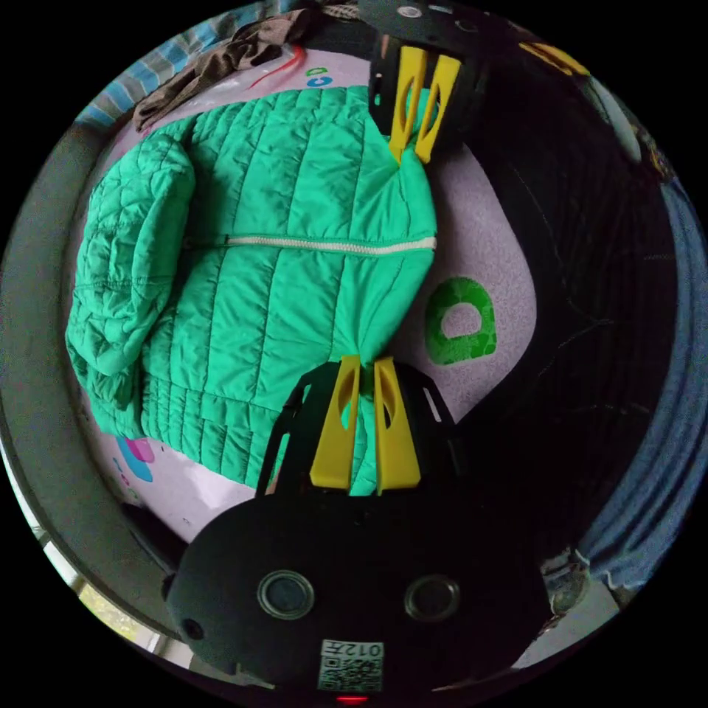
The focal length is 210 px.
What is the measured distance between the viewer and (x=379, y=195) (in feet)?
0.394

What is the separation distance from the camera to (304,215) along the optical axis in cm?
12.7

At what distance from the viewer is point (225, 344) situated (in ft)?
0.475

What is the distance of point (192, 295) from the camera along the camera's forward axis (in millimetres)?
140

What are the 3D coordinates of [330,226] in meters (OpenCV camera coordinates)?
(-0.019, -0.093, 0.126)

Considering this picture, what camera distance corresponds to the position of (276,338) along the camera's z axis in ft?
0.467

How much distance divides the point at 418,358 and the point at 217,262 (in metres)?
0.177

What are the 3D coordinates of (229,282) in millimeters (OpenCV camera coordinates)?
(-100, -61, 138)

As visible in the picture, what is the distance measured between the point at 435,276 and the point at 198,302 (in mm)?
189

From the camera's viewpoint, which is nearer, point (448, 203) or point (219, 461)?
point (448, 203)

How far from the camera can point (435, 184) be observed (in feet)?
0.376

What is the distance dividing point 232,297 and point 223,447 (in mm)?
133

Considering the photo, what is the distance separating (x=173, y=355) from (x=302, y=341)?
13.3 cm

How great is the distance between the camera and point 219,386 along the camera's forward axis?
5.91 inches

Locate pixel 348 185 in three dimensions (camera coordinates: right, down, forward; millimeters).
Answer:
(-6, -126, 118)

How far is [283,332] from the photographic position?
0.463 feet

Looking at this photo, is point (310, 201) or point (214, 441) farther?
point (214, 441)

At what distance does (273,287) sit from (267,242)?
0.037 metres

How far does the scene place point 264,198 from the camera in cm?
12.4

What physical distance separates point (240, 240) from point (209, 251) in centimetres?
3.4
